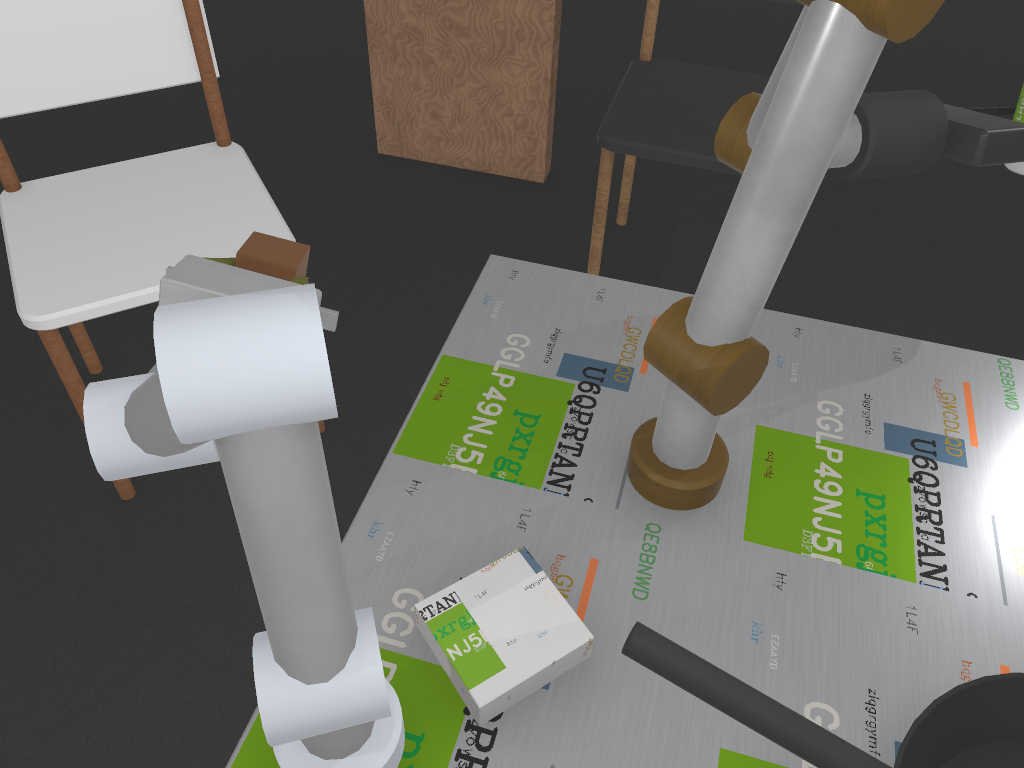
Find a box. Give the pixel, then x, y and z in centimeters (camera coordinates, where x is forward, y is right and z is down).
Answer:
(502, 633), at (55.7, -0.6, 16.6)

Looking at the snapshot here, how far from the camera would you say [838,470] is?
2.306 feet

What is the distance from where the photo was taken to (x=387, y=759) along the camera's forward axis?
0.496 metres

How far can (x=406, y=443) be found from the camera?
0.710 m

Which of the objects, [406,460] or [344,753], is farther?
[406,460]

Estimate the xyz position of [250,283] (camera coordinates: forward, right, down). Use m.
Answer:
(0.621, -0.194, -0.075)

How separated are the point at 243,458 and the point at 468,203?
2052 millimetres

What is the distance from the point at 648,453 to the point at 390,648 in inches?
9.71

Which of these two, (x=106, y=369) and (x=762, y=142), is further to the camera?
(x=106, y=369)

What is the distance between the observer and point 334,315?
65.4 centimetres

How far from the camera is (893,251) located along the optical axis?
2239 mm

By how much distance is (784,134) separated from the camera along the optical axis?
481mm

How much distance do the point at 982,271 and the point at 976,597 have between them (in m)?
1.857

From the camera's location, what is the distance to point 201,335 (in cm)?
33.2

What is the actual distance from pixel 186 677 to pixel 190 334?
1205 millimetres

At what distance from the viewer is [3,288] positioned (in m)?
2.024

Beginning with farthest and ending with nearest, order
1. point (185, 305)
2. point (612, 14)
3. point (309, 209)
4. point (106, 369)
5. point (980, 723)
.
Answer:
point (612, 14) → point (309, 209) → point (106, 369) → point (980, 723) → point (185, 305)

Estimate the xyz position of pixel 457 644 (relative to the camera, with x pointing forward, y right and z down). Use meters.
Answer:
(0.551, -0.036, 0.172)
